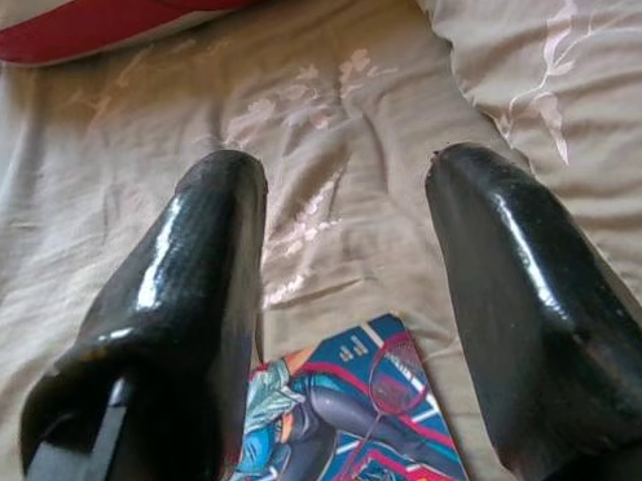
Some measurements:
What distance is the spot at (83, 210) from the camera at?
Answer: ~21.5 inches.
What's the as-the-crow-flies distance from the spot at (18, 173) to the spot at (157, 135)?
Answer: ~6.5 inches.
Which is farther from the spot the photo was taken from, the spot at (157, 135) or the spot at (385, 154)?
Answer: The spot at (157, 135).
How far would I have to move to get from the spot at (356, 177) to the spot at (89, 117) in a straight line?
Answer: ~14.3 inches.
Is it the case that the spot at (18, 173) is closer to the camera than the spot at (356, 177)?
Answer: No.
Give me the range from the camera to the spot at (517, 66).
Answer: ~15.7 inches.
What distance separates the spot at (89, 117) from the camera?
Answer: ~25.1 inches.
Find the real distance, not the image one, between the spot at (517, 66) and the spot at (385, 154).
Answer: ~5.6 inches.
